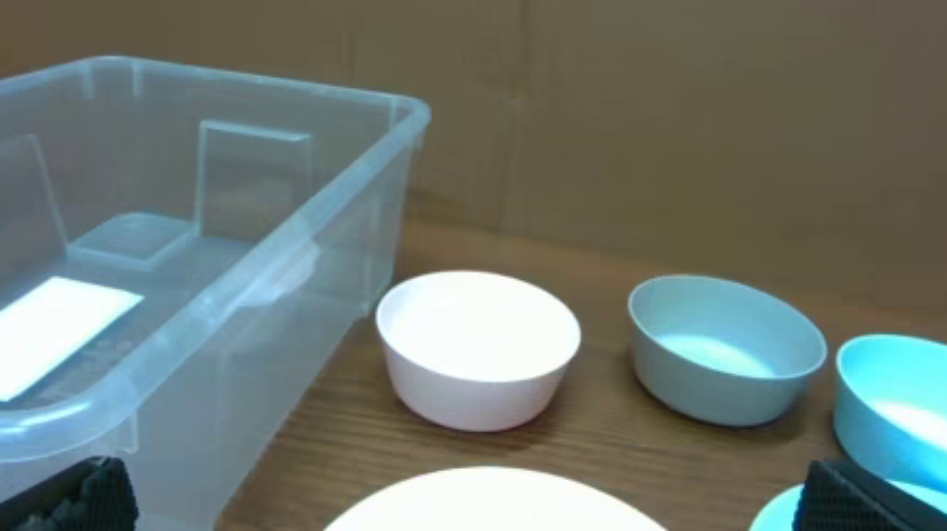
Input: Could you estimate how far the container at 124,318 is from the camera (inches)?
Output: 17.8 inches
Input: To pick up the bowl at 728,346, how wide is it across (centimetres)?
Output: 11.3 centimetres
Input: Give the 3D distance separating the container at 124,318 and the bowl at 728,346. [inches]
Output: 16.0 inches
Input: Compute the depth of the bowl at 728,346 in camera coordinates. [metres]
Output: 0.487 metres
